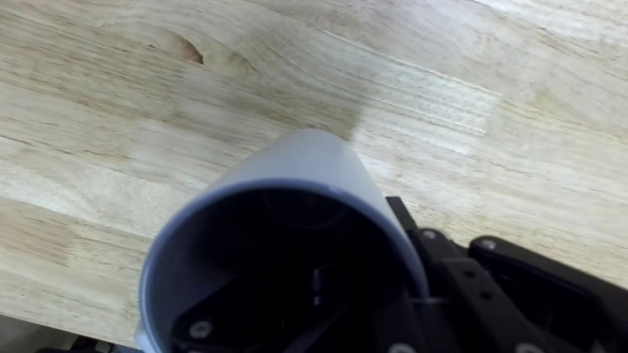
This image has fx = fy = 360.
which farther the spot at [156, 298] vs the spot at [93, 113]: The spot at [93, 113].
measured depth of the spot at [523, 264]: 11 cm.
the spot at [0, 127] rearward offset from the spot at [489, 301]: 19 cm.
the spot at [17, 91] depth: 27 cm.
